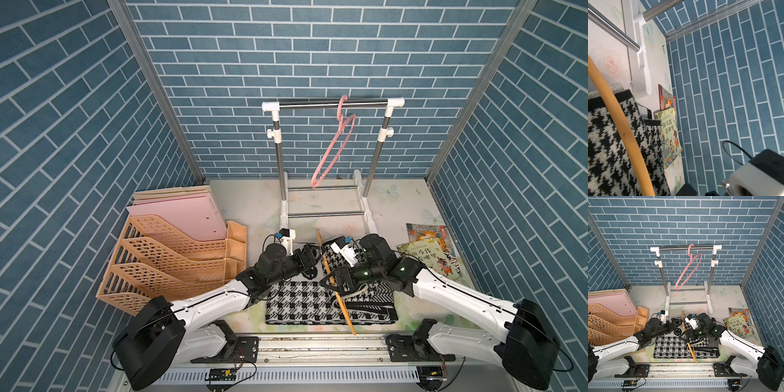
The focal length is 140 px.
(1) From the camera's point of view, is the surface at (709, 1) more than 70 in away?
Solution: nope
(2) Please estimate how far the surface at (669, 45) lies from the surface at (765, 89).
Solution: 19.5 in
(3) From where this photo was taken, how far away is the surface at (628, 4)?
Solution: 15.3 in
